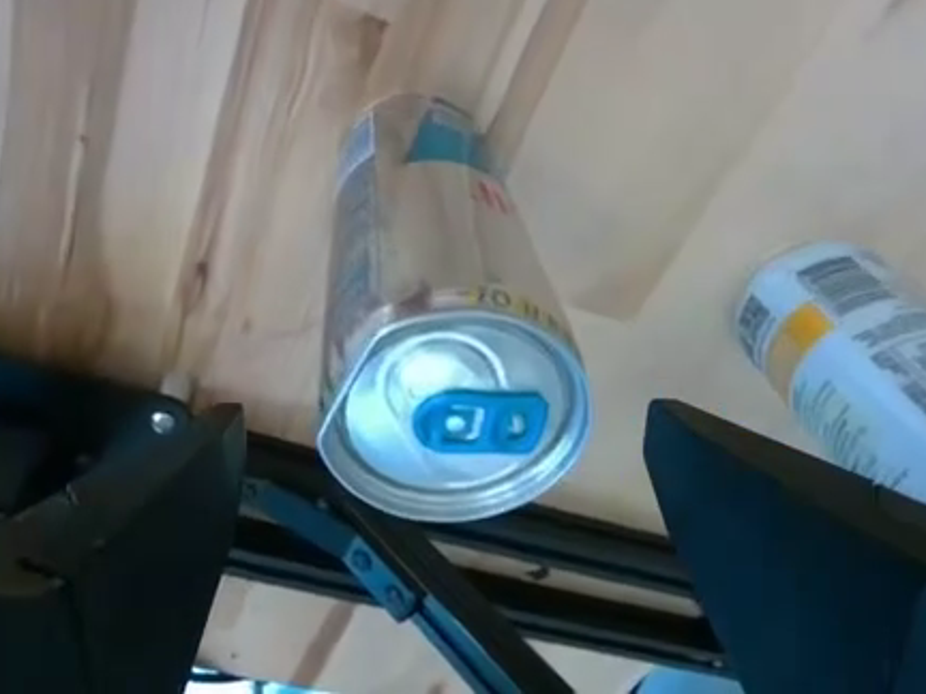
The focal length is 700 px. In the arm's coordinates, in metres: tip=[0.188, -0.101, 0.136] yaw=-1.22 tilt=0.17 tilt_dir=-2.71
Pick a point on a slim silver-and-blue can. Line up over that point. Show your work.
Slim silver-and-blue can: at (416, 223)
Where the gripper would land: (443, 367)
Gap right in the image ≈ -0.003 m
Gap up in the image ≈ 0.015 m
Image right, in the arm's axes = (cos(yaw), sin(yaw)) = (cos(-1.22), sin(-1.22)) = (0.344, -0.939)
Image up, in the arm's axes = (-sin(yaw), cos(yaw)) = (0.939, 0.344)
Move = gap right × image right + gap up × image up = -0.003 × (0.344, -0.939) + 0.015 × (0.939, 0.344) = (0.013, 0.008) m
Goal = tip + move = (0.188, -0.101) + (0.013, 0.008) = (0.201, -0.093) m
Length of the move = √(0.013² + 0.008²) = 0.015 m
Lined up already (within 0.02 m)? 0.015 < 0.02, so yes
